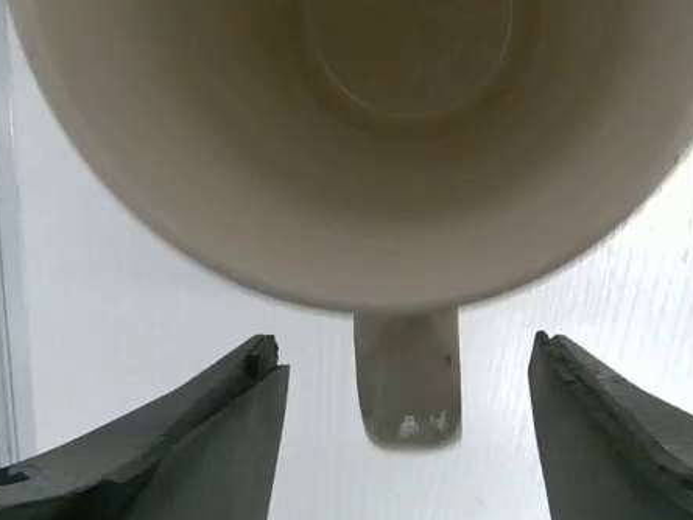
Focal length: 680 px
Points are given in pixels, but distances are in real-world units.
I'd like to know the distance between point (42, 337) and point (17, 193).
56 mm
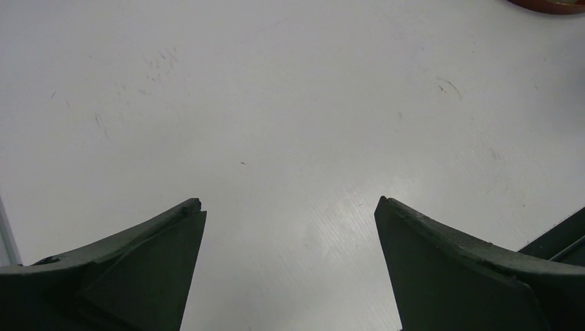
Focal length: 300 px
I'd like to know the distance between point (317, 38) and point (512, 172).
332 mm
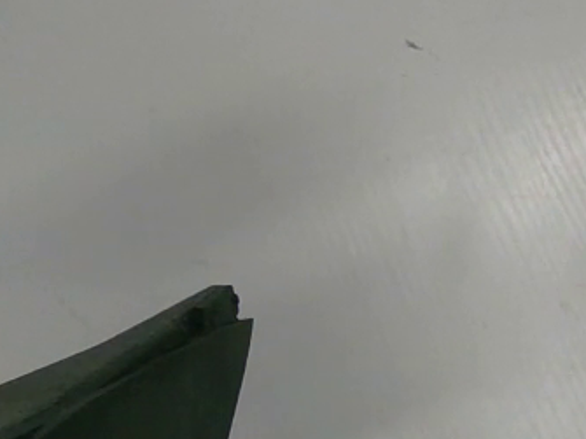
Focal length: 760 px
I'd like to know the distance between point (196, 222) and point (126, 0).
98 mm
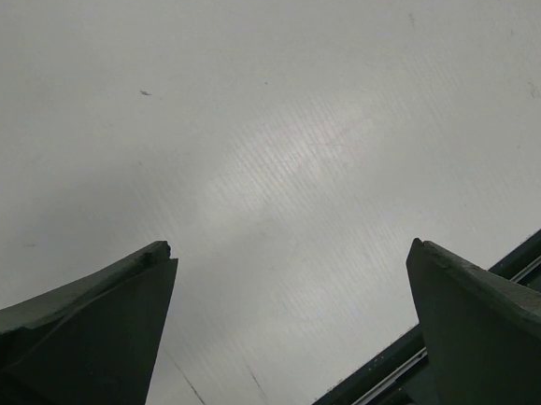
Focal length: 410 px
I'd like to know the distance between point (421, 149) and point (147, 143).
219 mm
